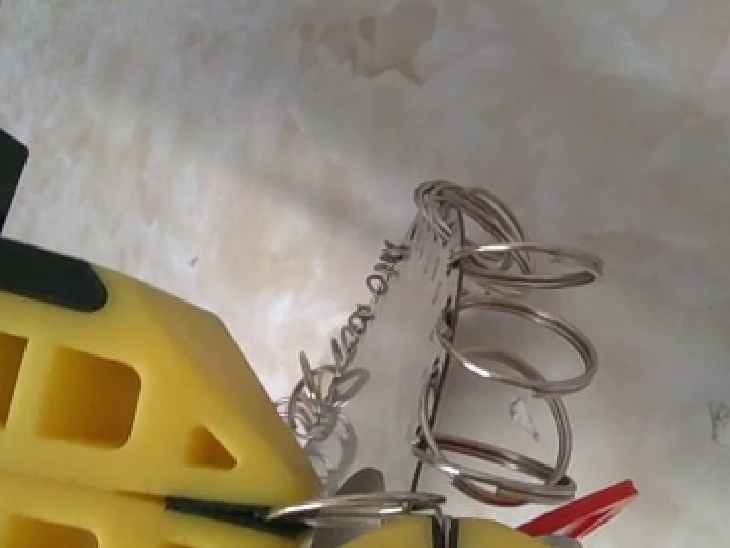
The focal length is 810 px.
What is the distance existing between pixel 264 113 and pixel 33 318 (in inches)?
8.70

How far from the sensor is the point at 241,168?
312 millimetres

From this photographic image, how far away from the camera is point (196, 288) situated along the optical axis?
32.1cm

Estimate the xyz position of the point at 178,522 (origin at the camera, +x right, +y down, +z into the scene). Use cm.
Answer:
(-2.1, 2.9, 9.6)

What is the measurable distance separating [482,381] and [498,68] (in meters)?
0.085

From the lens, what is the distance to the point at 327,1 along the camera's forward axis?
28.8 cm

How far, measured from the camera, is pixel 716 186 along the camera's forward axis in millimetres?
160

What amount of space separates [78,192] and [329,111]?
0.216 m

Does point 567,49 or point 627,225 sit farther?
point 567,49

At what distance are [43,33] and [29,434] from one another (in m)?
0.514

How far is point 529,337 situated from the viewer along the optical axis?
0.191 metres

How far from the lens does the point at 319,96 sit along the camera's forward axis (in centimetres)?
28.0

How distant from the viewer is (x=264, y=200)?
29.5 cm

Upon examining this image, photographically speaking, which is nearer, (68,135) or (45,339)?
(45,339)

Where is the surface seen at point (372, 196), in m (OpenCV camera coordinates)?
(0.003, -0.024, 0.247)

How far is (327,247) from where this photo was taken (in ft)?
0.853

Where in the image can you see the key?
(588,508)

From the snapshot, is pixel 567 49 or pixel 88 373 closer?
pixel 88 373
